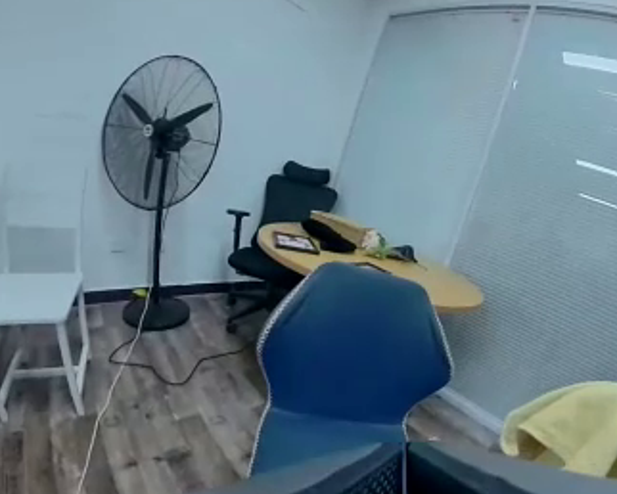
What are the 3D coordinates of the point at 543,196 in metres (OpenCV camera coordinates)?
(1.064, -0.290, 1.070)

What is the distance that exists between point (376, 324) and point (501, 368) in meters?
1.046

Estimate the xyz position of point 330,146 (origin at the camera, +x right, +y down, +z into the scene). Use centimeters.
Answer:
(14.7, -77.7, 225.0)

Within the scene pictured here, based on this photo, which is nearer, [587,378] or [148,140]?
[587,378]

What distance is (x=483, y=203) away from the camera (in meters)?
1.308

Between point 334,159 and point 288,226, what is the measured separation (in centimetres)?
116.3

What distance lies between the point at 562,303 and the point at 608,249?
32.7 cm

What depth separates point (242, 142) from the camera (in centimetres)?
197.7

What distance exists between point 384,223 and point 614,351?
1478mm

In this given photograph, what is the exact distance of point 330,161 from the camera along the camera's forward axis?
2.292 meters

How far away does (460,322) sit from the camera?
1360 mm

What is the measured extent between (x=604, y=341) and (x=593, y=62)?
1.376m

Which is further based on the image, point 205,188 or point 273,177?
point 273,177

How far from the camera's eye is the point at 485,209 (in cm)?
129.9

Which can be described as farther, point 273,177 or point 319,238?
point 273,177

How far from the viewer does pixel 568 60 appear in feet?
3.194

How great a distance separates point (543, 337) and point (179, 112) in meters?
2.093

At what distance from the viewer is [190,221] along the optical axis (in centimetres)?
198.3

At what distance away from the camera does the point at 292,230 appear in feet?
4.185

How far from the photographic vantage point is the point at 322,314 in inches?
25.26

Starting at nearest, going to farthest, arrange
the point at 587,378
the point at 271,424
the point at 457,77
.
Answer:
the point at 271,424 < the point at 587,378 < the point at 457,77

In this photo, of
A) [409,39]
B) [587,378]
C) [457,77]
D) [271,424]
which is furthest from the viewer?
[409,39]

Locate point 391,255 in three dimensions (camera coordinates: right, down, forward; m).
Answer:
(0.356, 0.032, 1.220)
